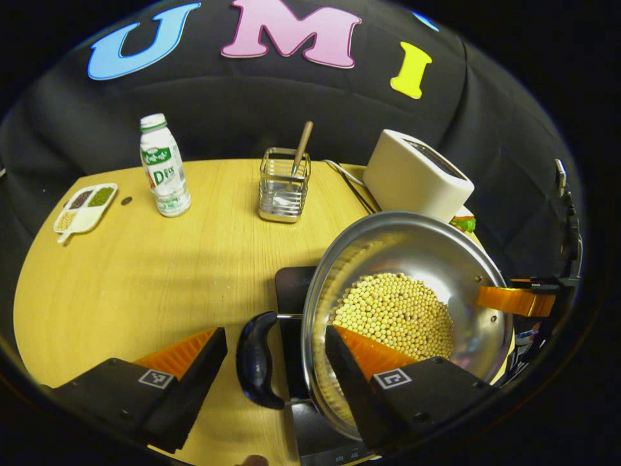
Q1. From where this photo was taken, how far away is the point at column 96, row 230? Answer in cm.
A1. approximately 23.8 cm

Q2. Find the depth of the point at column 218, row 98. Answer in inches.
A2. approximately 13.7 in

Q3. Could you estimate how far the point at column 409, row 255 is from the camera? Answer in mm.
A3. approximately 243 mm

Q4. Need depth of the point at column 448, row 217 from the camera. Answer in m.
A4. approximately 0.320 m

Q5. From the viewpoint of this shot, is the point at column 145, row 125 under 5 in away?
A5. no

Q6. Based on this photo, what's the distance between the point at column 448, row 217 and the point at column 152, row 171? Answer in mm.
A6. approximately 500 mm

